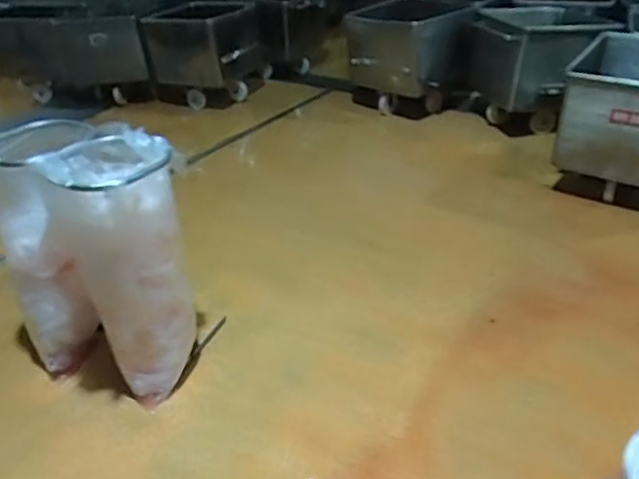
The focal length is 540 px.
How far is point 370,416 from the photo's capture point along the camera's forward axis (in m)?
1.63

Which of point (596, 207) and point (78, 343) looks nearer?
point (78, 343)

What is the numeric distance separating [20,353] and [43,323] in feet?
0.98

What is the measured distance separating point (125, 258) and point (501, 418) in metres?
1.24

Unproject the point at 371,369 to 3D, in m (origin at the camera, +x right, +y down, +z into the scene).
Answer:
(0.168, 0.425, 1.752)

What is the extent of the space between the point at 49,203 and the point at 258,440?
0.93 meters

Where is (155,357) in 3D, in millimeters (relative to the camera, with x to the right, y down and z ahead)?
(-519, 372, 1686)

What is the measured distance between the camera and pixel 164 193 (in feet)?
5.11

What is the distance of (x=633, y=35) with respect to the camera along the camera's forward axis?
95.65 inches

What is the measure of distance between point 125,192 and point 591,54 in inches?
78.72

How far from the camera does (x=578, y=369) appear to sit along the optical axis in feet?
6.14

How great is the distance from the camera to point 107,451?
1.59 meters

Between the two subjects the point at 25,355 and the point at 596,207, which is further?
the point at 596,207

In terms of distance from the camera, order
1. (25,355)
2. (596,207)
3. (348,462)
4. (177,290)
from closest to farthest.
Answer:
(348,462) → (177,290) → (25,355) → (596,207)

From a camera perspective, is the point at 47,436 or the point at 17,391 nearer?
the point at 47,436

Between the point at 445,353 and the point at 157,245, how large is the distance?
1.00 metres

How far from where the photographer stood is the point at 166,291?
5.451 feet

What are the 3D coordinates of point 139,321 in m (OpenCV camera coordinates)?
(-0.553, 0.251, 1.641)

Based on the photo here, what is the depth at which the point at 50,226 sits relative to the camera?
1.60 meters

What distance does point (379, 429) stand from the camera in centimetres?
159.4

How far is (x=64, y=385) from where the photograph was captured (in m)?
1.76

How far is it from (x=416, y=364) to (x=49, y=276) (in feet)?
3.97

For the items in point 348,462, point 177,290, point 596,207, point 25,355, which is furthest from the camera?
point 596,207
